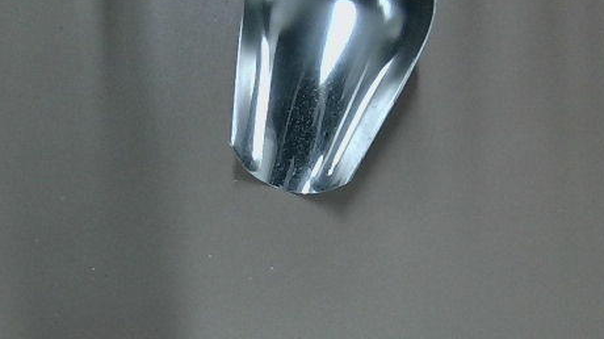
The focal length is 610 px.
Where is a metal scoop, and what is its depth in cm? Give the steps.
Position in the image: (332, 65)
Edges: (239, 38), (414, 67)
Size in pixels = sqrt((414 - 239)**2 + (67 - 38)**2) = 177 px
Real size ~ 9.2 cm
Depth = focal length * real size / size in pixels = 610 * 9.2 / 177 = 31.7 cm
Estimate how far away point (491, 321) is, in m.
0.348
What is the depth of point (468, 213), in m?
0.347
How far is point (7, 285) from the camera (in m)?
0.344
